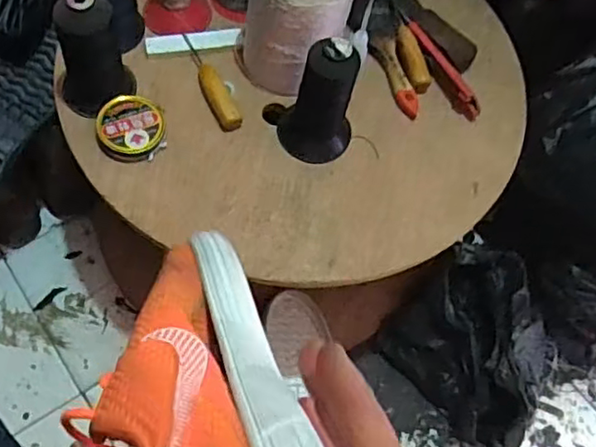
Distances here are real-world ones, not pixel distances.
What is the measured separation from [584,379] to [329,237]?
0.54m

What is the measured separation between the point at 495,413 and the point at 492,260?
0.711 feet

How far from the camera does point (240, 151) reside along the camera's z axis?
0.68 m

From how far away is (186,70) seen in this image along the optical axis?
71.5 cm

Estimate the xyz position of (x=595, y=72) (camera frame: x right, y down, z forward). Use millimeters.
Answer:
(351, -180, 809)

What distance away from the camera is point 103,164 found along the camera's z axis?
0.65 m

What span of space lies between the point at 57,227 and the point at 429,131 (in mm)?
574

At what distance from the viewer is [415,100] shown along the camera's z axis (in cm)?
71.9

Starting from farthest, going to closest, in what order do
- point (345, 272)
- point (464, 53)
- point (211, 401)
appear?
point (464, 53), point (345, 272), point (211, 401)

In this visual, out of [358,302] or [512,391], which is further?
[358,302]

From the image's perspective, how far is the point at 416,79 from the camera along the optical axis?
0.74 meters

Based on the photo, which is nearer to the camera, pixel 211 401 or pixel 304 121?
pixel 211 401

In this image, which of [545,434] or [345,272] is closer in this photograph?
[345,272]

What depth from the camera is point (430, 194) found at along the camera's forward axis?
690mm

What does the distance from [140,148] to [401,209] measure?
277 millimetres

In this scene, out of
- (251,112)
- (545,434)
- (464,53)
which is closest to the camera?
(251,112)

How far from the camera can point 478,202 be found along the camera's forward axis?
2.259 ft

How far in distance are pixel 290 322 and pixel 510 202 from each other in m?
0.41

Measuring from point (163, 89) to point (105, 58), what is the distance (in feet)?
0.27

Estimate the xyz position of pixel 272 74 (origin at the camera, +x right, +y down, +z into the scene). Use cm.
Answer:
(-3.0, -16.4, 70.5)

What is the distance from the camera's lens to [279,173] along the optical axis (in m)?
0.68

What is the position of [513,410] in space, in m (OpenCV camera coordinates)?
(0.256, 0.225, 0.800)

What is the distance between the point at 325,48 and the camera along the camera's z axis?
592 millimetres
